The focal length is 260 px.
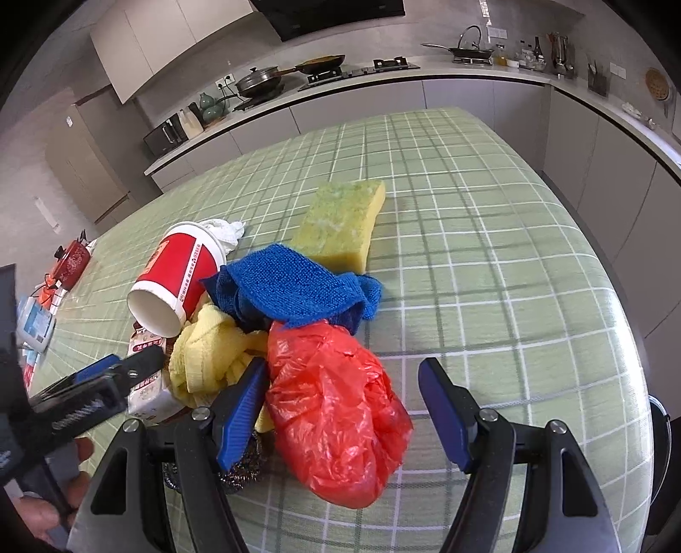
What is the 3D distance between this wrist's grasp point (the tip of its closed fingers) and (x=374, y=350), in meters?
0.031

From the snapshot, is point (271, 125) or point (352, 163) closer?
point (352, 163)

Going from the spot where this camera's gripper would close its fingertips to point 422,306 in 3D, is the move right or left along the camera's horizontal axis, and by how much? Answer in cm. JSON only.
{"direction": "right", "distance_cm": 5.0}

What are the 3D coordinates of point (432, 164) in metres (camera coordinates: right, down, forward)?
(0.101, -0.145, 0.259)

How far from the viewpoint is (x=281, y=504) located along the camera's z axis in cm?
11.0

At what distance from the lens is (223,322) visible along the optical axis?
142mm

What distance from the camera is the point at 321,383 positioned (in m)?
0.087

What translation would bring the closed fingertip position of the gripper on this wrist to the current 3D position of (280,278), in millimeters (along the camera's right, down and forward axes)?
(-34, -44, 5)

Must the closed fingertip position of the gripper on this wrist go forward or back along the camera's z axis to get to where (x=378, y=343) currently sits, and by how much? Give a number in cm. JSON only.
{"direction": "forward", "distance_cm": 2.8}

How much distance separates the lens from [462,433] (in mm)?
68

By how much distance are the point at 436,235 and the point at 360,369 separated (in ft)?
0.464

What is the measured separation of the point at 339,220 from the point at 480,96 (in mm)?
1571

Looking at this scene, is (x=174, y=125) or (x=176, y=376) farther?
(x=174, y=125)

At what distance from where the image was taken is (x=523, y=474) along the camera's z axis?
86mm

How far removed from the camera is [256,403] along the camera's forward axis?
93mm

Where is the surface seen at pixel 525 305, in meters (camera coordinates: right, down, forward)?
(0.119, 0.008, 0.141)

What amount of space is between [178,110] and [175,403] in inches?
102.04

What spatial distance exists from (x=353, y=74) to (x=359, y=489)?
5.706 ft

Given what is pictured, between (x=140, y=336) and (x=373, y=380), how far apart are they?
214 millimetres

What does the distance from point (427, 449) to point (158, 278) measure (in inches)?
7.91

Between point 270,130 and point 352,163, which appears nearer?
point 352,163

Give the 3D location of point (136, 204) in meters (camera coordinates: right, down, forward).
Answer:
(-1.695, -0.728, 1.561)

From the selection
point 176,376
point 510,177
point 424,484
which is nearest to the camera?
point 424,484

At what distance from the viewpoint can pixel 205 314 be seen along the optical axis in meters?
0.137

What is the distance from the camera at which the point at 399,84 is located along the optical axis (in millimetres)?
1059

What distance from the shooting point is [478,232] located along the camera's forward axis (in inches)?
7.34

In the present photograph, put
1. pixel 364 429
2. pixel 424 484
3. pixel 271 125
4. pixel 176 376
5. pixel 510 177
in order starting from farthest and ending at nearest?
1. pixel 271 125
2. pixel 510 177
3. pixel 176 376
4. pixel 424 484
5. pixel 364 429
